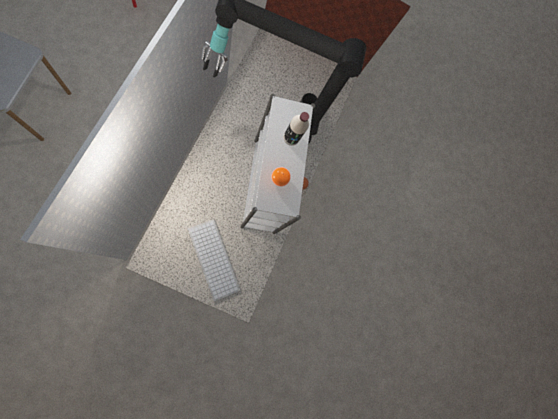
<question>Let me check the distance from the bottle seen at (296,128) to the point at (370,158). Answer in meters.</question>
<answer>1.80</answer>
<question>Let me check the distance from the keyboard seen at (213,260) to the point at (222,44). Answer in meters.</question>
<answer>0.91</answer>
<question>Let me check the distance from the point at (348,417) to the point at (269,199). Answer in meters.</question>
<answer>1.97</answer>
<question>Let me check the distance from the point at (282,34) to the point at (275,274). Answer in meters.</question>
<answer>1.69</answer>
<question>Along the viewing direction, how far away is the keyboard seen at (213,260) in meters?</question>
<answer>1.57</answer>
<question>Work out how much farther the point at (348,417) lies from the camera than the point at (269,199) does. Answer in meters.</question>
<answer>1.17</answer>
